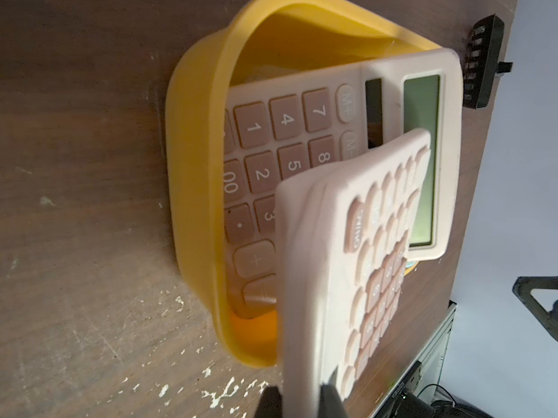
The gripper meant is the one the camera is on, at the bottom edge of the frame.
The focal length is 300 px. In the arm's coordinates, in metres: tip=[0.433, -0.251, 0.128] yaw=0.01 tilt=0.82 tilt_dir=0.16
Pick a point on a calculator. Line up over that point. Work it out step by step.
Calculator: at (305, 120)
Where the gripper would land: (143, 277)
Gap right in the image: about 0.063 m
Gap up in the image: about 0.075 m
Image right, in the arm's axes = (cos(yaw), sin(yaw)) = (cos(0.01), sin(0.01)) = (1.000, 0.010)
Image up, in the arm's axes = (-sin(yaw), cos(yaw)) = (-0.010, 1.000)
Move = gap right * image right + gap up * image up = 0.063 * (1.000, 0.010) + 0.075 * (-0.010, 1.000) = (0.062, 0.076) m
Target = tip + move = (0.433, -0.251) + (0.062, 0.076) = (0.495, -0.175) m
Length of the move = sqrt(0.062^2 + 0.076^2) = 0.098 m
Lined up before the move (within 0.02 m)? 0.098 >= 0.02, so no
